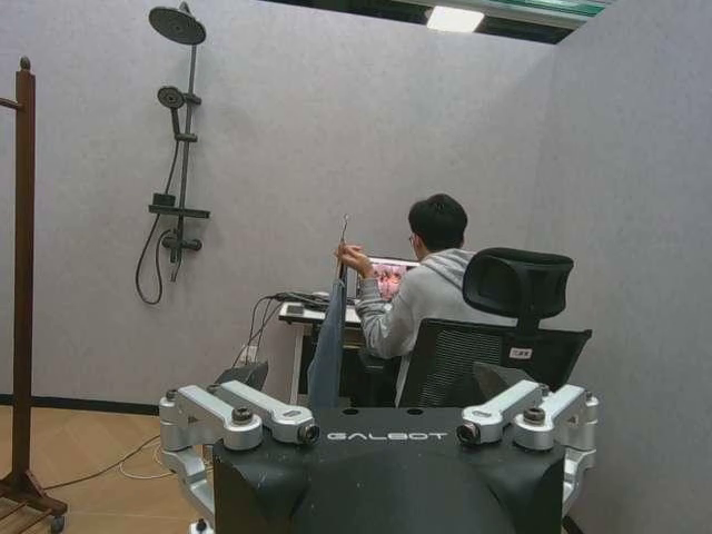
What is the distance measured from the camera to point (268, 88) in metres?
2.178

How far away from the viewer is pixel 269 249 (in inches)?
89.60

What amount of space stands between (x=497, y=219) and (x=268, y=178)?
122.8 cm

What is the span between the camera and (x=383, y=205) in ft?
7.501

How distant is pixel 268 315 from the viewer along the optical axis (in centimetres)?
230.3

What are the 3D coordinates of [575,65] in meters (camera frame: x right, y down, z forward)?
(1.062, -0.974, 2.046)

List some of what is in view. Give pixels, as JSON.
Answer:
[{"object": "garment", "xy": [327, 354]}]

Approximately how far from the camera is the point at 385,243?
2.311m

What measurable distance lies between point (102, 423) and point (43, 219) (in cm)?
106.8

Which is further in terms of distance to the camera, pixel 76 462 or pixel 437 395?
pixel 76 462

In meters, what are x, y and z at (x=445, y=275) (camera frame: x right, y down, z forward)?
(0.278, 0.014, 1.290)

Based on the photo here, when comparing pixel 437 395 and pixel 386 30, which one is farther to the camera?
pixel 386 30

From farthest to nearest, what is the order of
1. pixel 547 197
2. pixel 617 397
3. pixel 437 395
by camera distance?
pixel 547 197
pixel 617 397
pixel 437 395

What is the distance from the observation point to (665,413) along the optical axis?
134.6 centimetres

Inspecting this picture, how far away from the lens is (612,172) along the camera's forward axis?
1709 mm

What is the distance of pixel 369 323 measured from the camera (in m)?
1.416

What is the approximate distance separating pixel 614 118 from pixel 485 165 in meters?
0.665

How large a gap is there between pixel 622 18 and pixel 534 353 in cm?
154.3
